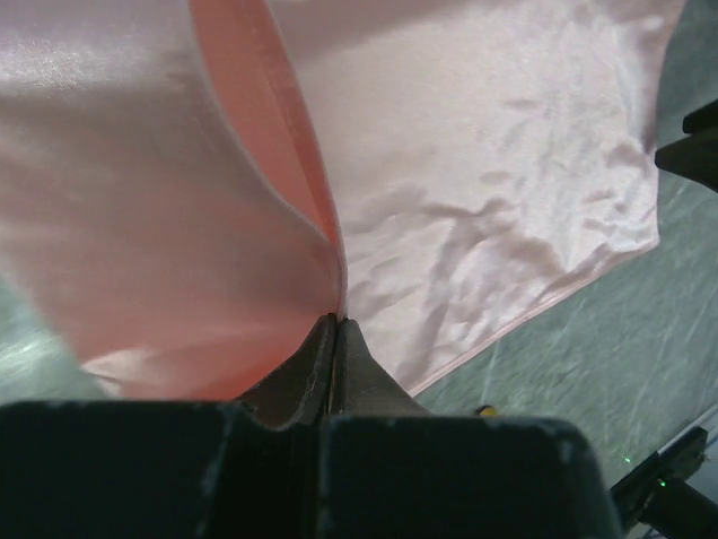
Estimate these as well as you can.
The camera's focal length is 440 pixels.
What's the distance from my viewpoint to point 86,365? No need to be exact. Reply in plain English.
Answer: From the viewpoint of this photo, point 86,365 is 18 cm away.
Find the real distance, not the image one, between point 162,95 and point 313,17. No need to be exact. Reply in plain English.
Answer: The direct distance between point 162,95 and point 313,17 works out to 7 cm.
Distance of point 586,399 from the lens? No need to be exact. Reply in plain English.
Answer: The camera's distance to point 586,399 comes out to 38 cm.
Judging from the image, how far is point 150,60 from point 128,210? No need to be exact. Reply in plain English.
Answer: From point 150,60 to point 128,210 it is 6 cm.
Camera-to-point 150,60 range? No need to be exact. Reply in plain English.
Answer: The image puts point 150,60 at a depth of 16 cm.
